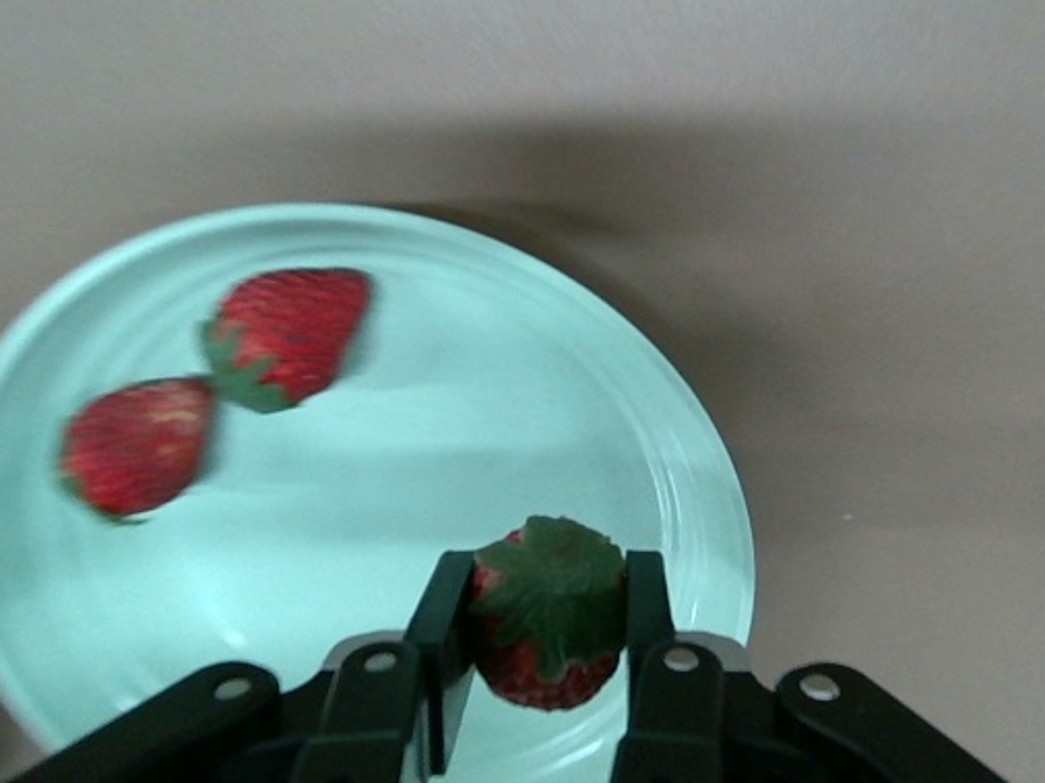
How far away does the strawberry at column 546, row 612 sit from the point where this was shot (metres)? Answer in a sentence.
The strawberry at column 546, row 612 appears at a camera distance of 0.136 metres.

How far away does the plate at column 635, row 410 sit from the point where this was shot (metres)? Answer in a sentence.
The plate at column 635, row 410 appears at a camera distance of 0.201 metres.

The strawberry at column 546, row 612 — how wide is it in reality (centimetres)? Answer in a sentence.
Width-wise, the strawberry at column 546, row 612 comes in at 2.7 centimetres.

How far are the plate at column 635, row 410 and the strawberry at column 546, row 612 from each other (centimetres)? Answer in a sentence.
A straight line from the plate at column 635, row 410 to the strawberry at column 546, row 612 would be 7.2 centimetres long.

